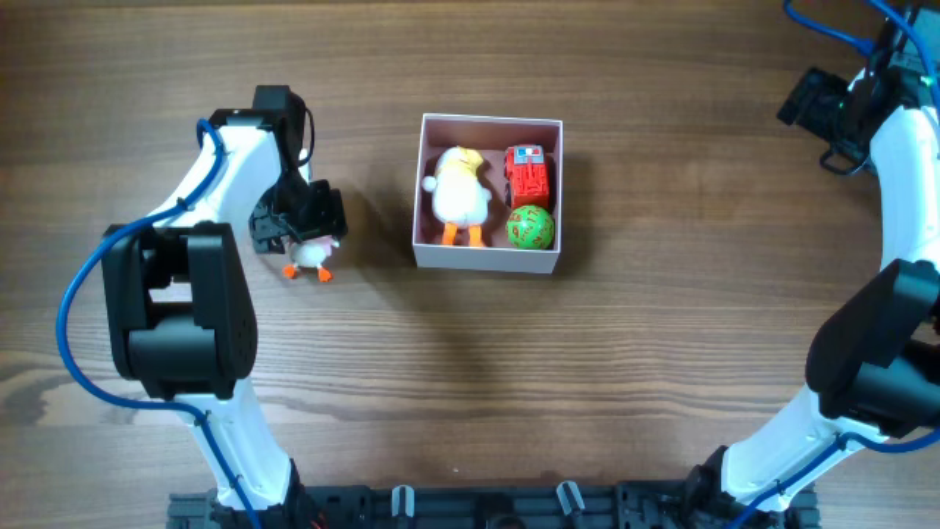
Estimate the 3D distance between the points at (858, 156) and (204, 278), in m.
0.69
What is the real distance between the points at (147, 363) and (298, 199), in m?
0.32
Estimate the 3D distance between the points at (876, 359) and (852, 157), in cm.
36.9
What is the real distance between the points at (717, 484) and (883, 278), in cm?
31.3
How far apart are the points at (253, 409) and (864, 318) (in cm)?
50.6
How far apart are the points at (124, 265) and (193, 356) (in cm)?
8.3
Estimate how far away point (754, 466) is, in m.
0.63
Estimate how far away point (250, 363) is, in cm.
53.7
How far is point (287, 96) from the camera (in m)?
0.76
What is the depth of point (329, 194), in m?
0.84
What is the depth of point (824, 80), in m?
0.77
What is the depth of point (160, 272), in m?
0.53
